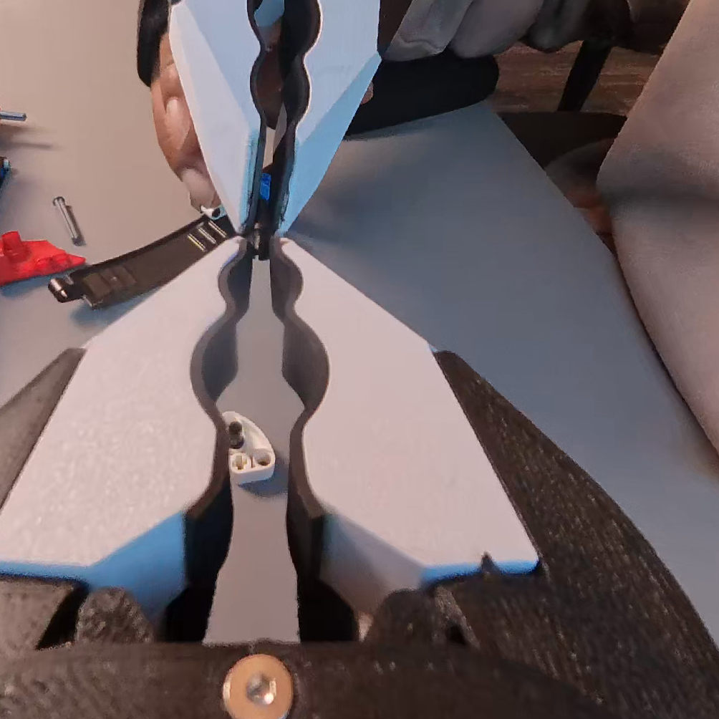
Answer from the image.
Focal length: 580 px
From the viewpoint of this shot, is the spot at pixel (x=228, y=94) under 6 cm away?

No.

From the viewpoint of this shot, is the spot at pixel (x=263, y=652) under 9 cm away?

Yes.

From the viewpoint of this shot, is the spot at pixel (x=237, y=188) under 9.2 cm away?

No.

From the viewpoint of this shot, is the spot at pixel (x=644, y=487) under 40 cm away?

Yes.

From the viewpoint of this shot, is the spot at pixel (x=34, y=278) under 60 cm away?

Yes.

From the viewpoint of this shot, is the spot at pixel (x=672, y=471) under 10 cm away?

No.

